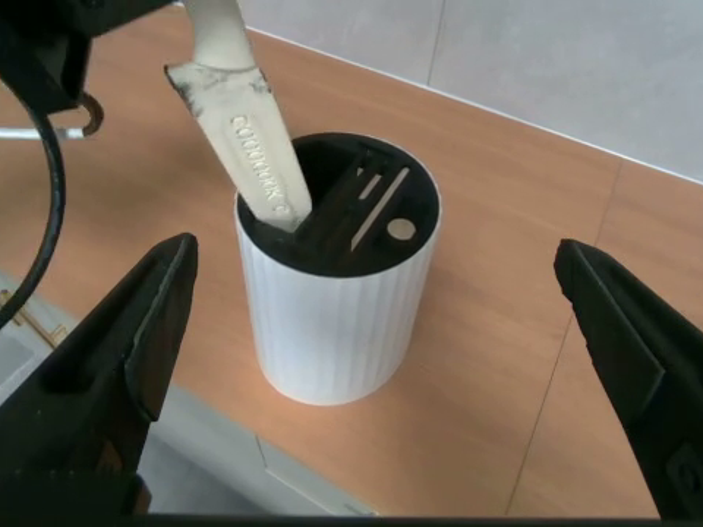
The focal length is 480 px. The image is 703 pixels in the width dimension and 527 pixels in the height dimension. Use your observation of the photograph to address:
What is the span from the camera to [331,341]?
36.9cm

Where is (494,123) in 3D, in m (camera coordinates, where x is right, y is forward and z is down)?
(0.219, 0.742, -0.215)

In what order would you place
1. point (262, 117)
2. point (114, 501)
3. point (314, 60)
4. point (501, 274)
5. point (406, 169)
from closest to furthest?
point (114, 501), point (262, 117), point (406, 169), point (501, 274), point (314, 60)

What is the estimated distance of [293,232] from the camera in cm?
34.1

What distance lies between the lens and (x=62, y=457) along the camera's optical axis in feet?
0.233

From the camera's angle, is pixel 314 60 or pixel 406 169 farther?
pixel 314 60

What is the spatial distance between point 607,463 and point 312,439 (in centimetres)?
26.9

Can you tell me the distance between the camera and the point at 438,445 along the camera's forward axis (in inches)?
17.34

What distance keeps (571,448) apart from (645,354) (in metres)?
0.407

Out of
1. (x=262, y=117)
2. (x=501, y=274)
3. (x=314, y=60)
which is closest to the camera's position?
(x=262, y=117)

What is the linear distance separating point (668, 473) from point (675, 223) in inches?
26.94

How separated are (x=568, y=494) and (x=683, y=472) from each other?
39.5cm

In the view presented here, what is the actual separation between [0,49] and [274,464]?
37.5 cm

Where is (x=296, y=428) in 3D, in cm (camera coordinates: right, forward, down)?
(-5.1, 44.4, 15.3)

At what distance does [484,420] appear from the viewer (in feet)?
1.502

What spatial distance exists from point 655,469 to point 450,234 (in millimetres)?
525

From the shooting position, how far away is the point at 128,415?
0.297ft

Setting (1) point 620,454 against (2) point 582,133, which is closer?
(1) point 620,454

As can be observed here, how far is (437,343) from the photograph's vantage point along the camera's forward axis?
509mm

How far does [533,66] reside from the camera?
0.668 m

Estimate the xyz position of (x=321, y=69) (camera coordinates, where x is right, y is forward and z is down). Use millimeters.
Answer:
(-52, 819, -331)

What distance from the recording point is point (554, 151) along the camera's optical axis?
2.322ft

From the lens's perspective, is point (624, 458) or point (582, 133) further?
point (582, 133)
